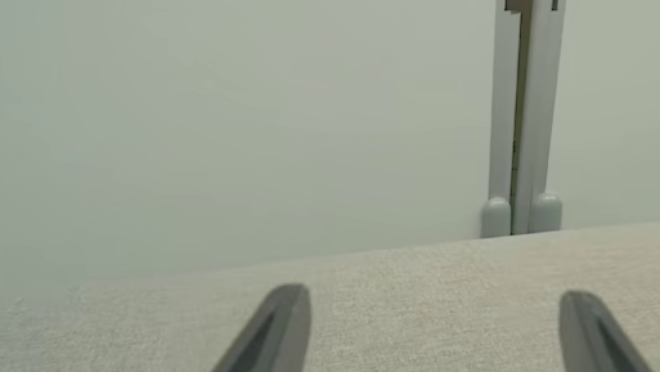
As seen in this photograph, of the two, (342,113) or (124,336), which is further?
(342,113)

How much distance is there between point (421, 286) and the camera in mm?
357

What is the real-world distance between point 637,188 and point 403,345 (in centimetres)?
64.5

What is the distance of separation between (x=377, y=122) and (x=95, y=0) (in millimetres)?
314

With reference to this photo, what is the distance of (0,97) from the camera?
70.5 cm

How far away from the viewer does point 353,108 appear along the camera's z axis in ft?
2.45

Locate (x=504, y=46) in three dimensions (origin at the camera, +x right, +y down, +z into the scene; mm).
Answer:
(206, -162, 741)

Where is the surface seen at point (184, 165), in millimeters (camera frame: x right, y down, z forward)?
(-161, -21, 747)

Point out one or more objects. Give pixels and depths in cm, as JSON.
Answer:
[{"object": "vertical post", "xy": [547, 57], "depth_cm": 74.6}]

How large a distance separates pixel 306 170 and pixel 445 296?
1.443ft

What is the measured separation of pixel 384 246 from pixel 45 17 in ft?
1.45

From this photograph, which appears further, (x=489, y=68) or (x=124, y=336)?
(x=489, y=68)

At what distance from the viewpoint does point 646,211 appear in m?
0.82

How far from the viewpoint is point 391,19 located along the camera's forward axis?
2.354 feet

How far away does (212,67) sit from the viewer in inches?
28.16

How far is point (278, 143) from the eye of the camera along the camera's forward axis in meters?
0.75

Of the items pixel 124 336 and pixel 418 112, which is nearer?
pixel 124 336

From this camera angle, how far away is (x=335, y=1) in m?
0.71
